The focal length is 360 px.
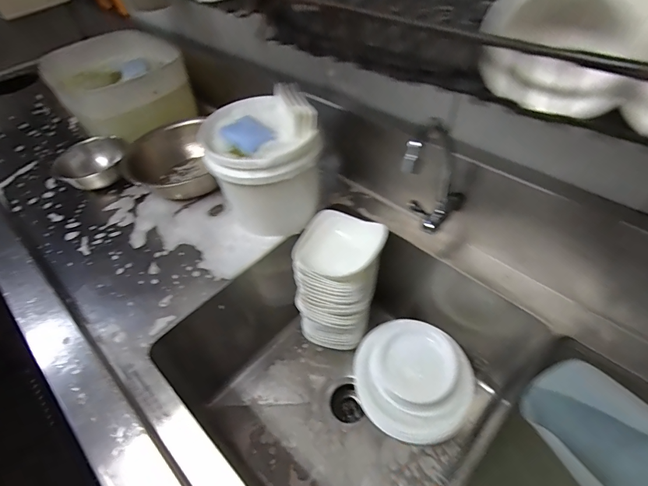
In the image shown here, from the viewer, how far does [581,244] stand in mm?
577

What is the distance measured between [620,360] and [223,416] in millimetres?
742

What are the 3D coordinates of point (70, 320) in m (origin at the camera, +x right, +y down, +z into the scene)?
(-0.446, 0.137, 0.638)

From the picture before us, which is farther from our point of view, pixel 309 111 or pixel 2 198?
pixel 2 198

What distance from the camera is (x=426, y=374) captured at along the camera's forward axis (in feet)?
2.27

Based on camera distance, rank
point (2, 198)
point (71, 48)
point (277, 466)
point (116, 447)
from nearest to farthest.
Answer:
1. point (116, 447)
2. point (277, 466)
3. point (2, 198)
4. point (71, 48)

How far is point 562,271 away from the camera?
2.000 feet

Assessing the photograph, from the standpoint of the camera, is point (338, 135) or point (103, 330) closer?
point (103, 330)

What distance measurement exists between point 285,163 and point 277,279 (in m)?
0.30

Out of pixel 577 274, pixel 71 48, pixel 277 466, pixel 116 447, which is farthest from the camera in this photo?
pixel 71 48

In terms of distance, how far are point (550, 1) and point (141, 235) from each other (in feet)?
2.57

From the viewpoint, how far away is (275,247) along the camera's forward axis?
2.382 ft

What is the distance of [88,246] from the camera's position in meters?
0.76

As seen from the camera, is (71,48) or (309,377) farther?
(71,48)

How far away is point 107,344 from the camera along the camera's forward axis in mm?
611

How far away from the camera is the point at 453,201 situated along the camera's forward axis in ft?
2.11

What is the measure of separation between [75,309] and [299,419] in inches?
19.51

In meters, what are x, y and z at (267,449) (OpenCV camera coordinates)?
(-0.118, 0.430, 0.755)

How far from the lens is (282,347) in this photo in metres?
0.89

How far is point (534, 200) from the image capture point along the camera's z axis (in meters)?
0.60

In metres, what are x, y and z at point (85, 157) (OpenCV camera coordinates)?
(-0.596, -0.214, 0.908)

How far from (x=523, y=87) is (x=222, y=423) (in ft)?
2.70

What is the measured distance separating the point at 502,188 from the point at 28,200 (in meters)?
1.01
